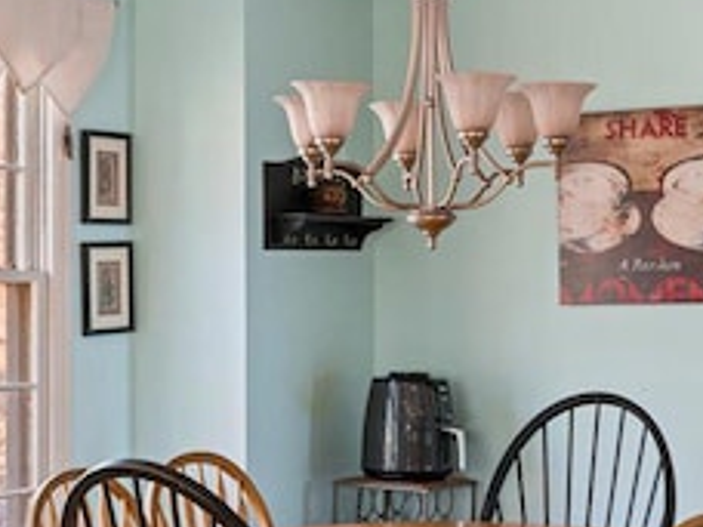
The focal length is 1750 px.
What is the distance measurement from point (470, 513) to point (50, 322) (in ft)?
4.75

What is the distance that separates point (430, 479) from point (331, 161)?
6.01 feet

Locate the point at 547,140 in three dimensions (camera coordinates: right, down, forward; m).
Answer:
(0.40, -0.25, 3.58)

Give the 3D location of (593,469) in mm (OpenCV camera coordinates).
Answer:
(653, 557, 4738)

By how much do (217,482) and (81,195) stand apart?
939 millimetres

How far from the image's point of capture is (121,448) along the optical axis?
500 cm

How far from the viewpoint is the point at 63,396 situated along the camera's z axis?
4.77m

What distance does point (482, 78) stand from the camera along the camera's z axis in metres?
3.42

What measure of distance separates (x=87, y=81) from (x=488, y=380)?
5.04 feet

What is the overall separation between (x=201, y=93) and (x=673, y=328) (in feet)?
4.94

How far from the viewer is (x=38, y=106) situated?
4.76 metres

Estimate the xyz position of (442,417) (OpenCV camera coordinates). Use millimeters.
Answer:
(265, 450, 5121)

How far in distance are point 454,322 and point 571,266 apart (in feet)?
1.42

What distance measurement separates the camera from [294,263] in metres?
5.14

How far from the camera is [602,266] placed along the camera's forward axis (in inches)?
203

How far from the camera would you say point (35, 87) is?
463 cm

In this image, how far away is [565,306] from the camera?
5.22 m

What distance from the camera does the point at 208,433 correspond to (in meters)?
4.94
